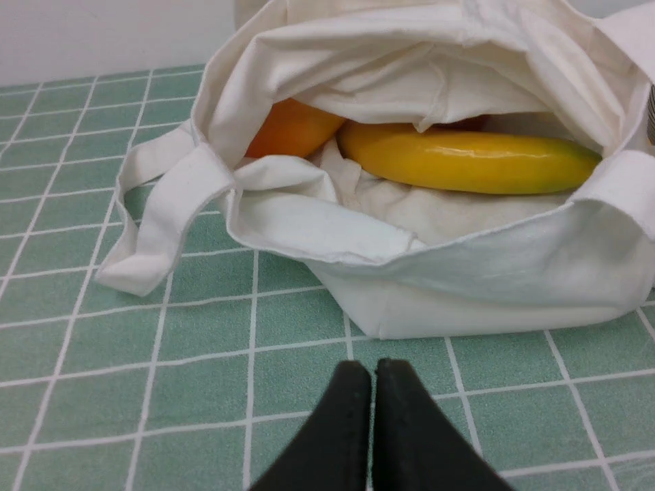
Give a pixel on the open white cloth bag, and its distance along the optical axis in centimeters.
[500, 286], 25cm
